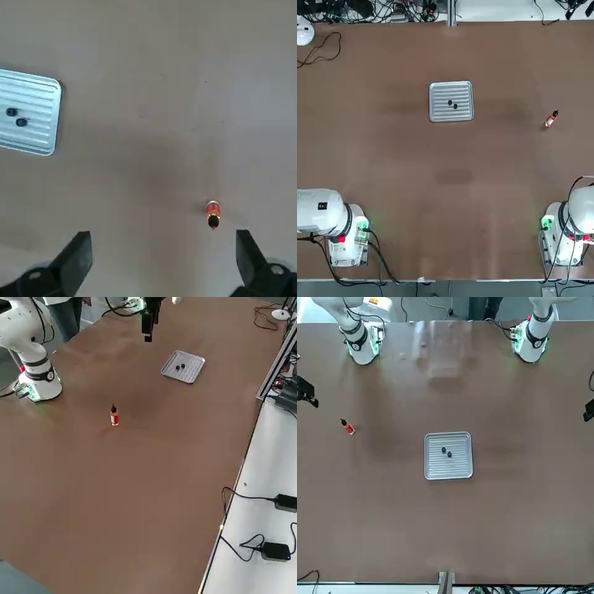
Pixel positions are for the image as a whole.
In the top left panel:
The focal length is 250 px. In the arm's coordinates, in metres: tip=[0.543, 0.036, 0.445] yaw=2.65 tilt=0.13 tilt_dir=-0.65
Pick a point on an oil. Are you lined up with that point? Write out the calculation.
Oil: pixel (212, 214)
Going straight down, the gripper lands at: (200, 151)
Offset right in the picture ≈ 0.029 m
Offset up in the picture ≈ -0.132 m
Picture right, in the arm's axes = (cos(yaw), sin(yaw)) = (cos(2.65), sin(2.65)) = (-0.882, 0.472)
Picture up, in the arm's axes = (-sin(yaw), cos(yaw)) = (-0.472, -0.882)
Move = offset right × picture right + offset up × picture up = 0.029 × (-0.882, 0.472) + (-0.132) × (-0.472, -0.882) = (0.037, 0.130) m
Goal = tip + move = (0.543, 0.036) + (0.037, 0.130) = (0.580, 0.166) m
Length of the move = √(0.037² + 0.130²) = 0.135 m
Lined up (within 0.02 m)? 0.135 ≥ 0.02, so no
